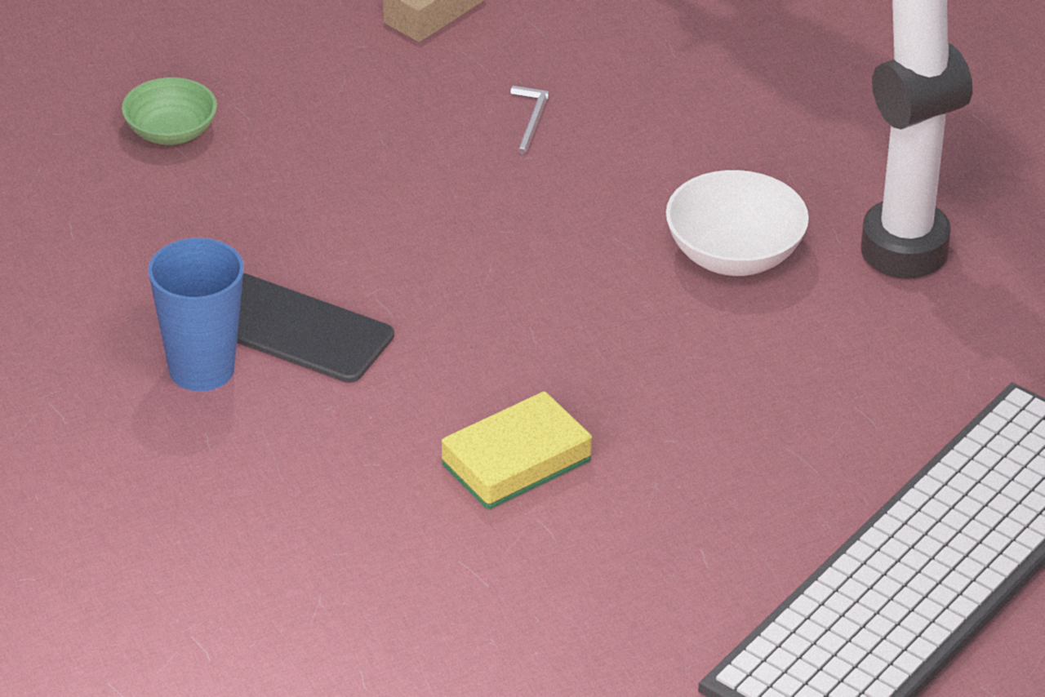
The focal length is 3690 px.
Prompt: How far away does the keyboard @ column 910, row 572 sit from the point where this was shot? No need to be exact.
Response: Roughly 2.8 m.

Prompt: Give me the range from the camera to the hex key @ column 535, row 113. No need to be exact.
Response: Roughly 3.3 m.

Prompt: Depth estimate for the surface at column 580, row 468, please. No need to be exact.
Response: Roughly 3.0 m.

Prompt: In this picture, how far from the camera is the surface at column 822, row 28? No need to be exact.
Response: Roughly 3.4 m.

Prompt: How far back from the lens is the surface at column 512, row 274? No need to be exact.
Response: Roughly 3.1 m.

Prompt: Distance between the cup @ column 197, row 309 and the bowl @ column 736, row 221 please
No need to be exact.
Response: Roughly 0.5 m.

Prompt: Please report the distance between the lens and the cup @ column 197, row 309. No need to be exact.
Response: Roughly 2.9 m.

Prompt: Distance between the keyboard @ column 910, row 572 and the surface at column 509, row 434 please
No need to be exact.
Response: Roughly 0.3 m.

